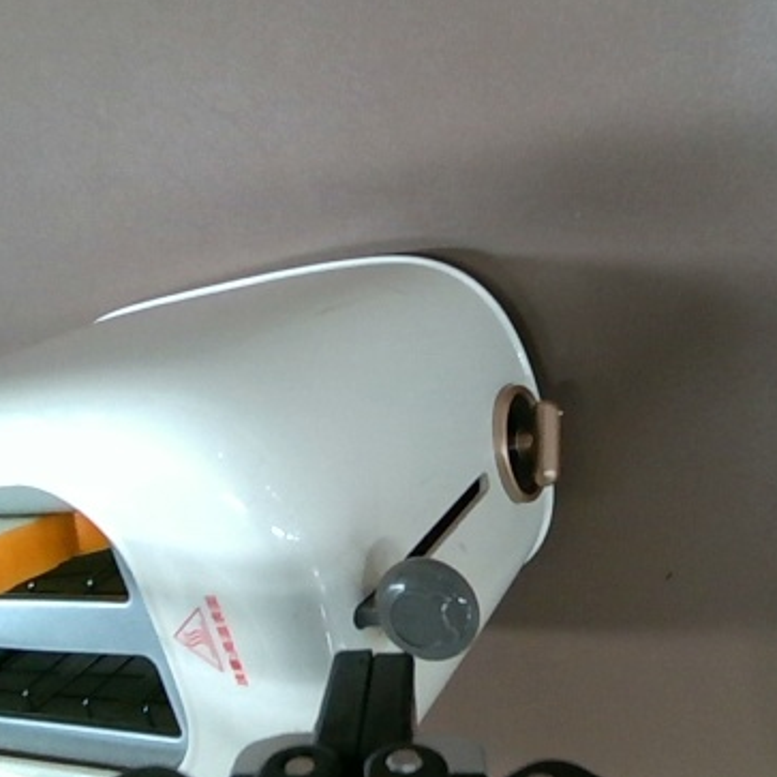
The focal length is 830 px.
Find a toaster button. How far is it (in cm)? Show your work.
Position in the image: (429, 608)
Opposite edges: (379, 583), (476, 634)
Apparent size = √((476 - 379)² + (634 - 583)²) = 110 px
True size ≈ 2.4 cm
Distance from the camera = focal length · true size / apparent size = 830 · 2.4 / 110 = 18.1 cm
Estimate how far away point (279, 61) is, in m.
0.31
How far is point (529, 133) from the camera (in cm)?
28.5
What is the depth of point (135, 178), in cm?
35.8
